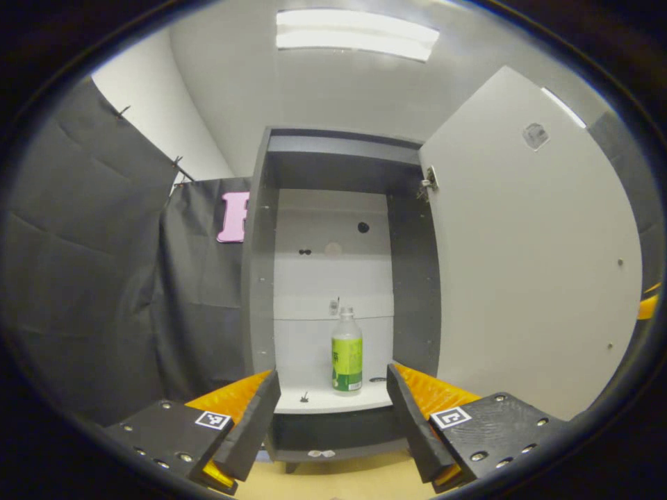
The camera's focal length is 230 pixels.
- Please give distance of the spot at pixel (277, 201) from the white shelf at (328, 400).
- Close to 24in.
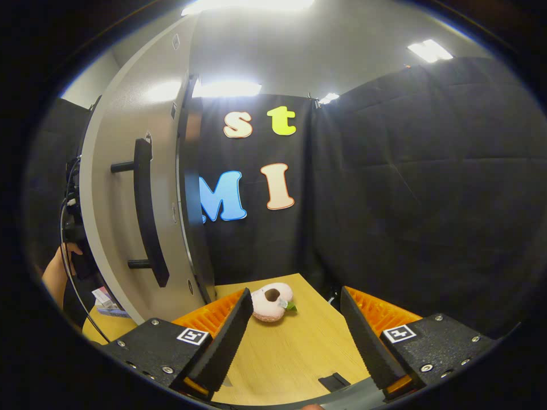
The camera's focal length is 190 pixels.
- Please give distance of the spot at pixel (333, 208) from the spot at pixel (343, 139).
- Close to 16in.
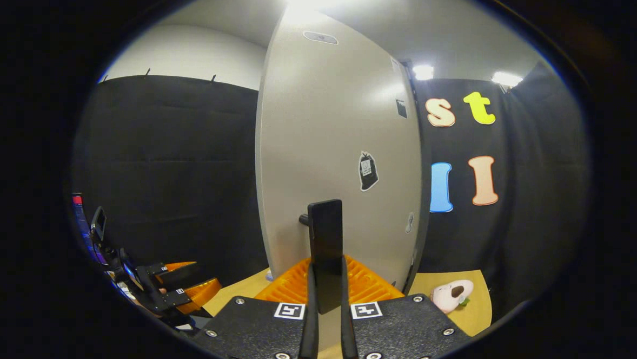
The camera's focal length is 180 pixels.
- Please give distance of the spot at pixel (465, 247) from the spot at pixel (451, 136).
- Close to 24in.
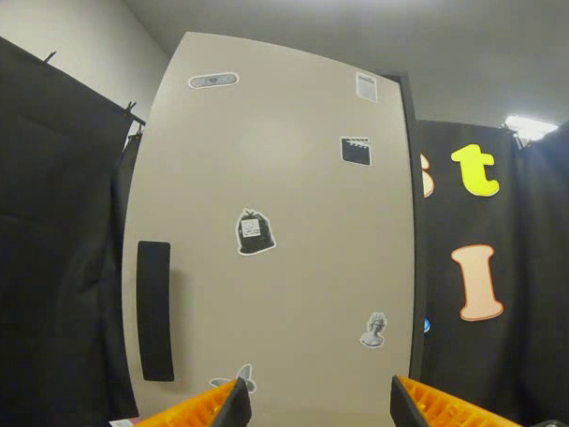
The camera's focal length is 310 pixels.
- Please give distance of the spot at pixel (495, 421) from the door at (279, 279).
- Close to 10in.
